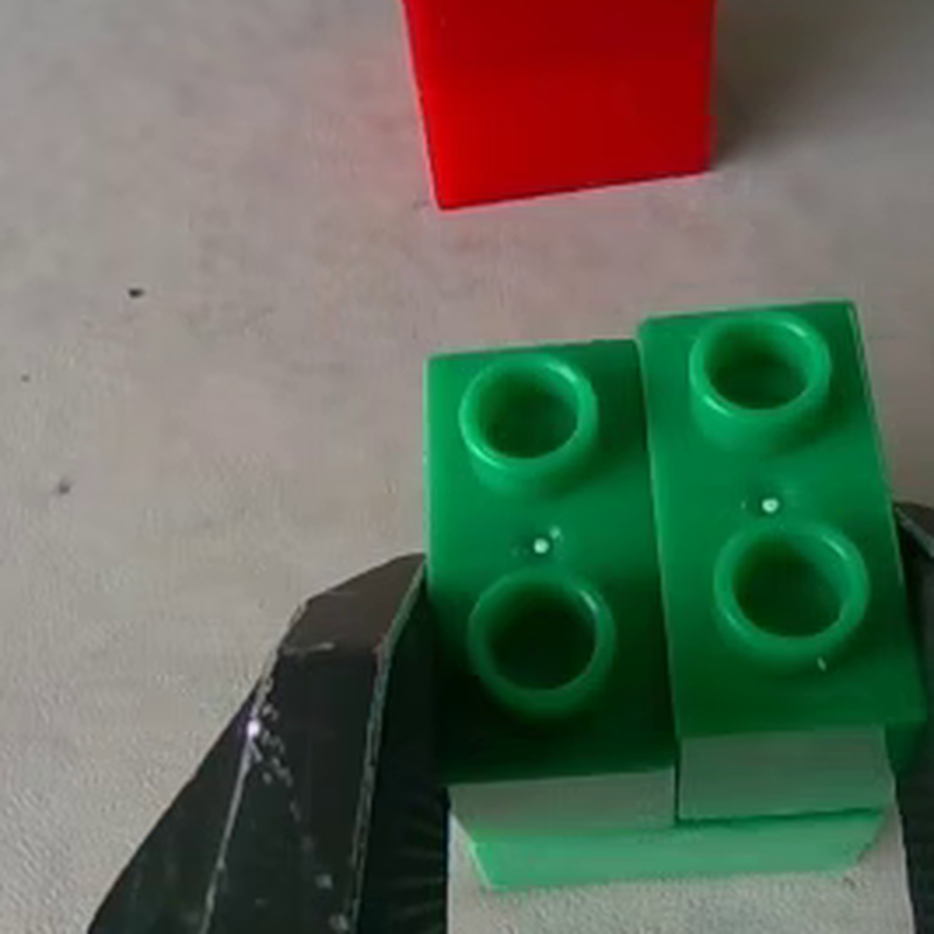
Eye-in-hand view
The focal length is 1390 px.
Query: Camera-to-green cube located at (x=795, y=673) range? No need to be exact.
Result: 91 millimetres.
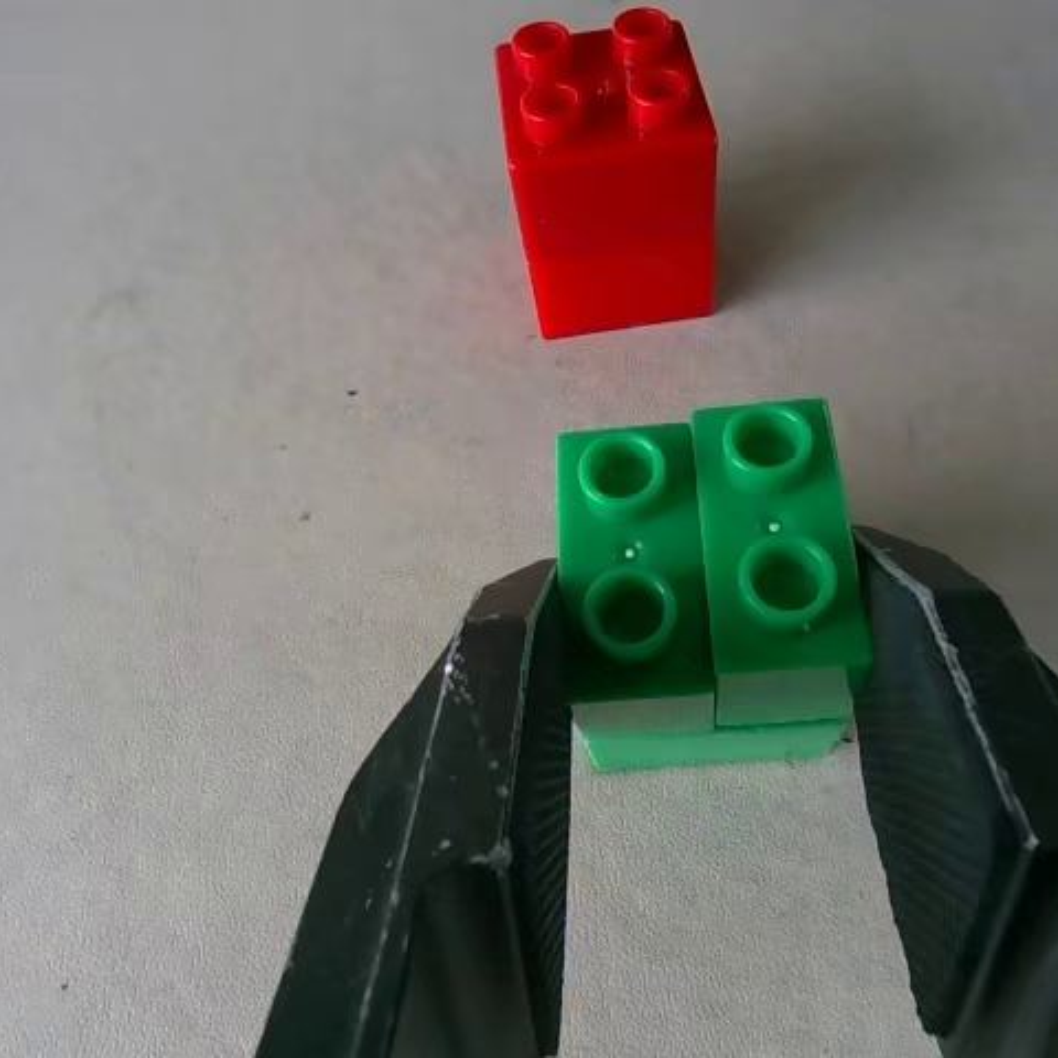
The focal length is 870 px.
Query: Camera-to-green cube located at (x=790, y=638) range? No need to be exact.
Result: 92 millimetres.
